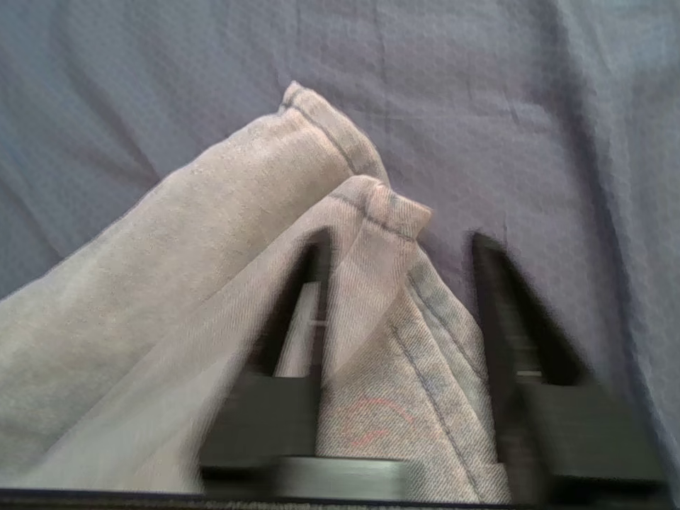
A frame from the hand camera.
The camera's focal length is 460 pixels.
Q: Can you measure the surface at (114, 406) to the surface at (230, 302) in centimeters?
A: Around 6.9 centimeters.
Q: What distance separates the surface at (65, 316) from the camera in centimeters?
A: 23.5 centimeters or so.
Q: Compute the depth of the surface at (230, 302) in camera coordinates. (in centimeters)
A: Its depth is about 19.9 centimeters.
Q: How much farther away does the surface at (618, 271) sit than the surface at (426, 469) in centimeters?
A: The gap is 3.4 centimeters.
